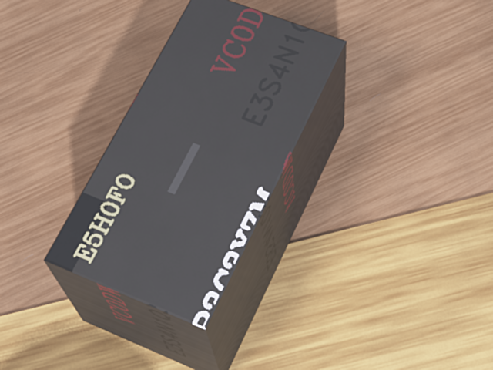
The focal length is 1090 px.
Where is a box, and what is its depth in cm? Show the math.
Position in the image: (204, 183)
Edges: (125, 338), (276, 17)
Span in the image = √((276 − 125)² + (338 − 17)²) = 355 px
Physical span ≈ 15.1 cm
Depth = focal length × physical span / span in the image = 1090 × 15.1 / 355 = 46.4 cm
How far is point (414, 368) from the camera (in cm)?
46.5
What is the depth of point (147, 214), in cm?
42.1
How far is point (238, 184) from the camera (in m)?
0.424
